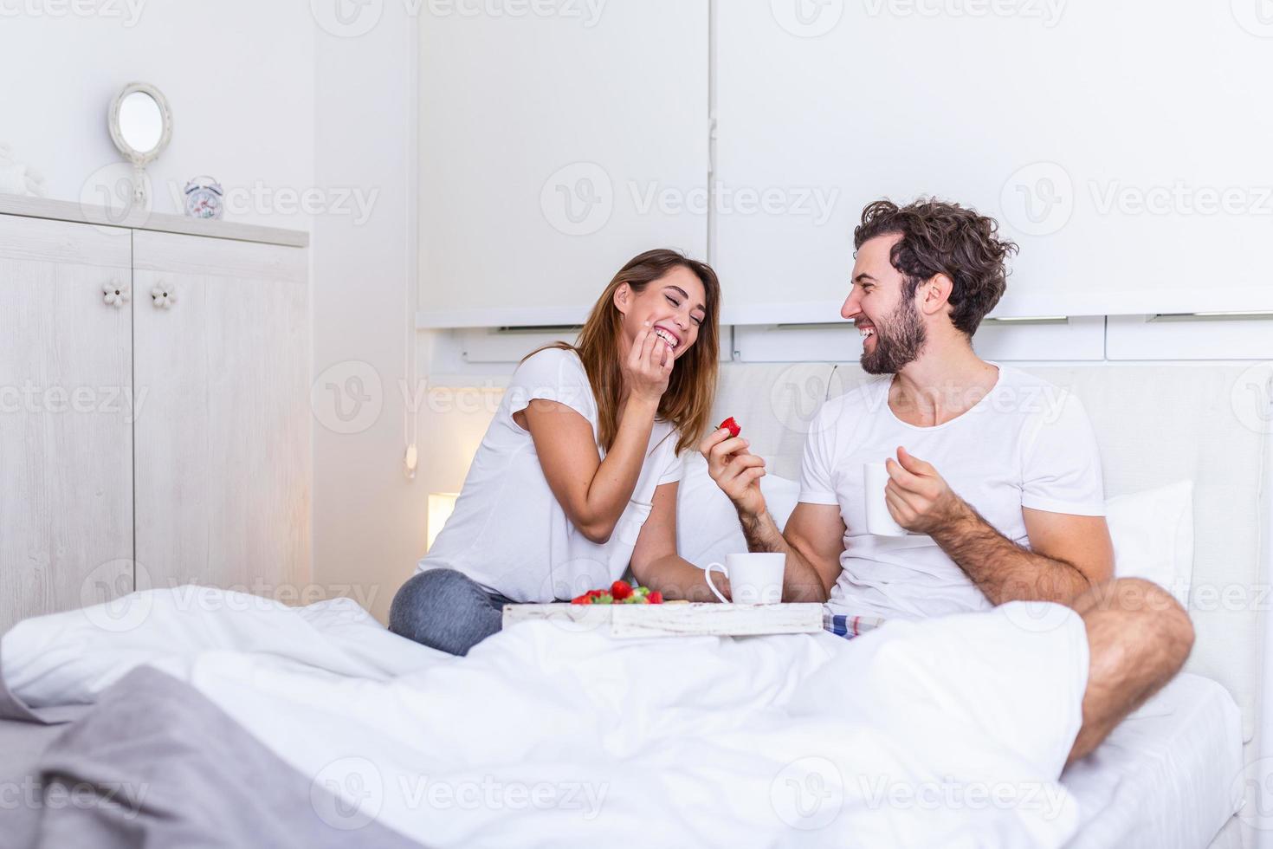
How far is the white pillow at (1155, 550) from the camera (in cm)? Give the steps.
Endpoints: (1185, 480), (1185, 606)
Actual size ≈ 22.0 cm
Size in the image = 606 - 480 = 126 px
Focal length ≈ 1100 px
Distance = focal length × actual size / size in the image = 1100 × 22.0 / 126 = 192.1 cm
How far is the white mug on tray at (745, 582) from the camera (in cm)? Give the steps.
Endpoints: (706, 578), (784, 578)
Actual size ≈ 12.0 cm
Size in the image = 784 - 706 = 78 px
Distance = focal length × actual size / size in the image = 1100 × 12.0 / 78 = 169.2 cm
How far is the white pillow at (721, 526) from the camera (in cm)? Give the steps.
Endpoints: (677, 503), (796, 503)
Actual size ≈ 25.2 cm
Size in the image = 796 - 677 = 119 px
Distance = focal length × actual size / size in the image = 1100 × 25.2 / 119 = 232.9 cm
